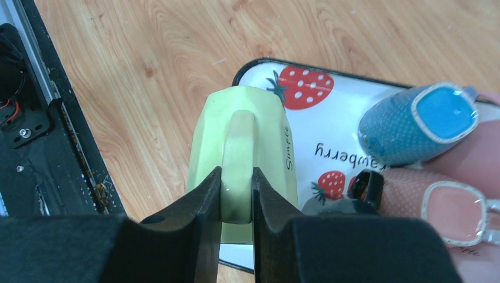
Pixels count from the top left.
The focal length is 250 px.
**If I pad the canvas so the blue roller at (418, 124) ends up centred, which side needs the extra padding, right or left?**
Right

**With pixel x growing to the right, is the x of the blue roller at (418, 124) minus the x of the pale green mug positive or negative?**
Positive

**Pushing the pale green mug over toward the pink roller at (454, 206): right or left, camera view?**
Right

